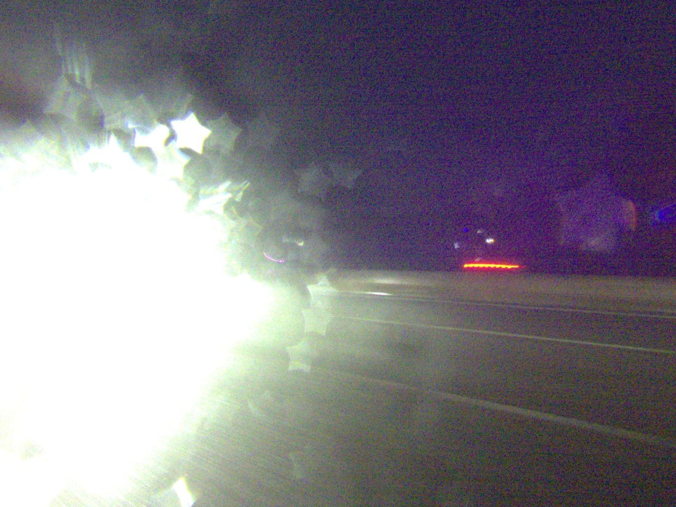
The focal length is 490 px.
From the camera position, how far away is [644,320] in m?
9.64

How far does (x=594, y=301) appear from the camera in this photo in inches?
461

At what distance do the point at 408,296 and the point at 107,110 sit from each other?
14062 mm

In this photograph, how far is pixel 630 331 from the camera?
8.30m

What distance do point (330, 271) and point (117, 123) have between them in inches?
635

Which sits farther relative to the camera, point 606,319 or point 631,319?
point 631,319

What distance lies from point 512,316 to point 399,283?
5440 millimetres

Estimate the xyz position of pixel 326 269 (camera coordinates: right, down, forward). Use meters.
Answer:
(-0.51, 0.66, 21.33)

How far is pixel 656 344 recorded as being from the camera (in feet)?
23.9

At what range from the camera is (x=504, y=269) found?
52.6 ft

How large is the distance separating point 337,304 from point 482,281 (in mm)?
4173

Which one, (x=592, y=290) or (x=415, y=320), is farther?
(x=592, y=290)

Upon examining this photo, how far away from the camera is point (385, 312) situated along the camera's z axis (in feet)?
37.5

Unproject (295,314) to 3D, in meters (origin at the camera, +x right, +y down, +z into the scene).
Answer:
(-1.01, 1.39, 11.52)

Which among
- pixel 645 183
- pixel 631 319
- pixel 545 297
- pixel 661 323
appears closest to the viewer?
pixel 661 323

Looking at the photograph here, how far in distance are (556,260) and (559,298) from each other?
93cm

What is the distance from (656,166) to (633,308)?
101 ft

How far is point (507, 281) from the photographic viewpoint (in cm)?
1330

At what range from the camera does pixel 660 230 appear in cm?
3490

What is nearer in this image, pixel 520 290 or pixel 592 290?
pixel 592 290

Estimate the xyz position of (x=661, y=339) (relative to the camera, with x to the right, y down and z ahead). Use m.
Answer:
(5.05, 1.31, 7.63)

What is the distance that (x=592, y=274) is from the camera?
11920mm

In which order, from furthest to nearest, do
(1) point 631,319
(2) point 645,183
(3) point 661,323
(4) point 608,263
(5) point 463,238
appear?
(5) point 463,238
(2) point 645,183
(4) point 608,263
(1) point 631,319
(3) point 661,323
